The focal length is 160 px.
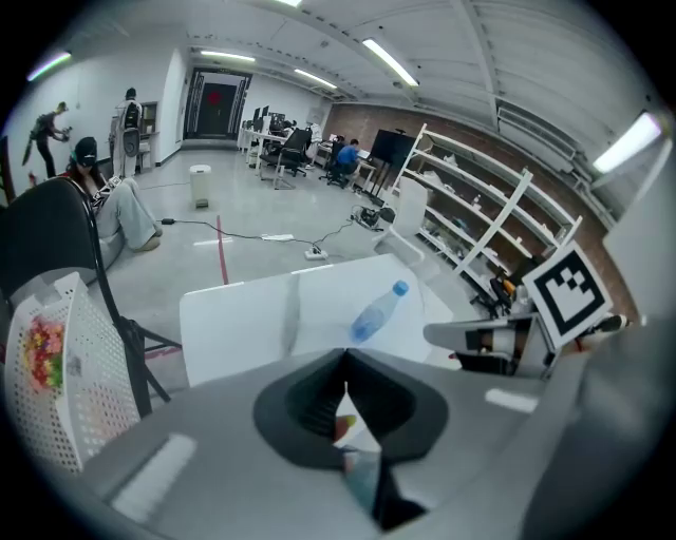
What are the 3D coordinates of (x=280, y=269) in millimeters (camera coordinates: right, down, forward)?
(-454, 5, 1108)

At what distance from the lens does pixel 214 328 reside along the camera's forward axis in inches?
12.33

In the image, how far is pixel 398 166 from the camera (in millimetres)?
3069

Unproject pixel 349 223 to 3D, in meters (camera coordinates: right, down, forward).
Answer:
(0.082, -0.636, 2.153)

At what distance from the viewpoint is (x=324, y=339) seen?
41.4 cm

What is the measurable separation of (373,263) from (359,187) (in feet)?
13.227

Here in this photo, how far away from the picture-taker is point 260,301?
0.420 meters

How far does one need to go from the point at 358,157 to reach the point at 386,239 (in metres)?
3.396

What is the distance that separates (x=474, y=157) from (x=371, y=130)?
2.982 metres

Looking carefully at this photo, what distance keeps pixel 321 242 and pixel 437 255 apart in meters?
2.184

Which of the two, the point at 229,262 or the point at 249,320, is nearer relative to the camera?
the point at 249,320

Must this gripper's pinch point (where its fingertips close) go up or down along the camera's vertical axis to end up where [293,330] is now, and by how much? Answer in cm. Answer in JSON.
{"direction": "down", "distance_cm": 11.2}

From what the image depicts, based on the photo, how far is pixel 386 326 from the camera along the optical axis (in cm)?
52.0

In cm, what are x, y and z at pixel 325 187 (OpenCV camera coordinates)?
(-37.1, -175.9, 318.9)

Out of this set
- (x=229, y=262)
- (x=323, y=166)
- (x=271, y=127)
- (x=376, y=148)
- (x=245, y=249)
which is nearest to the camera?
(x=229, y=262)

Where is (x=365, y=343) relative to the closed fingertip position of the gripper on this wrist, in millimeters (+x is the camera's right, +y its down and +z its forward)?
(60, 169, 335)

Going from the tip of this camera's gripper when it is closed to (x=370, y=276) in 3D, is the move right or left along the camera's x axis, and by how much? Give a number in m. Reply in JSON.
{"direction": "right", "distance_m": 0.111}

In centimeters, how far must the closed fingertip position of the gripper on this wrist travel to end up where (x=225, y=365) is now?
34.7

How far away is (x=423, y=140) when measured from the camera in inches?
106.45

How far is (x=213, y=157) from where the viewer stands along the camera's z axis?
2660 millimetres

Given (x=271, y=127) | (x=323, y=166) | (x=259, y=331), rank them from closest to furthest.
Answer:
(x=259, y=331) < (x=271, y=127) < (x=323, y=166)

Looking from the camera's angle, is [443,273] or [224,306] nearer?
[224,306]

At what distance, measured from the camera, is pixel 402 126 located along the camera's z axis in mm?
2988

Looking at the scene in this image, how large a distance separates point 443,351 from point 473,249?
1862 millimetres

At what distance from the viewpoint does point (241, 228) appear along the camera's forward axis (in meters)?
1.273

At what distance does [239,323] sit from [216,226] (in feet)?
4.261
